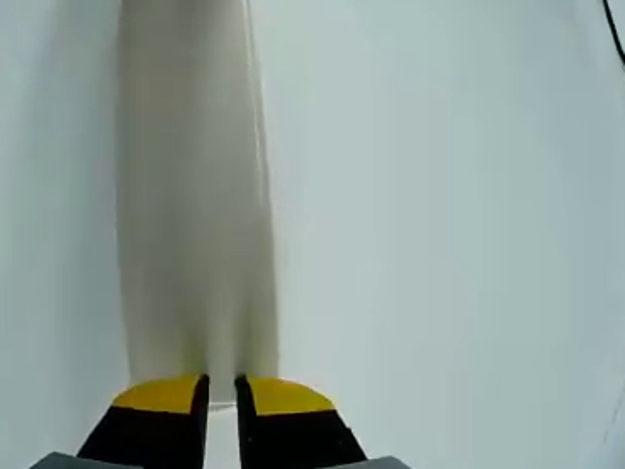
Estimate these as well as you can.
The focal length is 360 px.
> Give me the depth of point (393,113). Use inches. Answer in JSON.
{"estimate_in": 6.6}
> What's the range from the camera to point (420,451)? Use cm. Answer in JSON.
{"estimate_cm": 16.9}
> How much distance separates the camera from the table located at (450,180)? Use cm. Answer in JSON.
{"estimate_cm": 17.4}
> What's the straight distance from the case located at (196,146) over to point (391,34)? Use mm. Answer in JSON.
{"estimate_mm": 124}
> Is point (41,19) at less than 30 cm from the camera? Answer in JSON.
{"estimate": true}
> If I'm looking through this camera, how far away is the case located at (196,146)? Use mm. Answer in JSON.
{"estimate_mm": 125}
